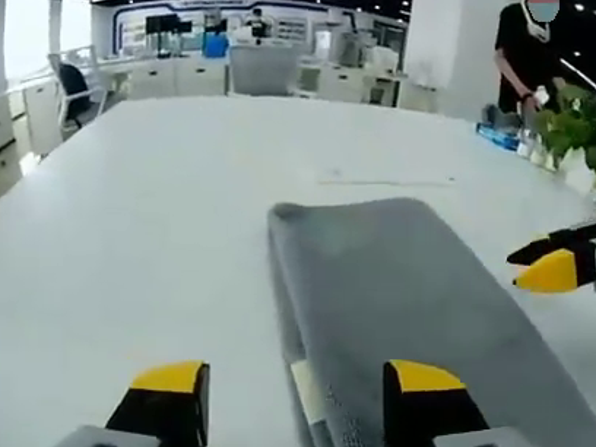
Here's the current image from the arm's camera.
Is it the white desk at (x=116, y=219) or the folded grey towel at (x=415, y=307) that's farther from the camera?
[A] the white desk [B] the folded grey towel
[A] the white desk
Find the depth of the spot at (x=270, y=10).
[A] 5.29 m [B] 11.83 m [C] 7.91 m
[A] 5.29 m
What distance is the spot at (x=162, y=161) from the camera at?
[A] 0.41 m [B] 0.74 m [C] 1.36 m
[A] 0.41 m
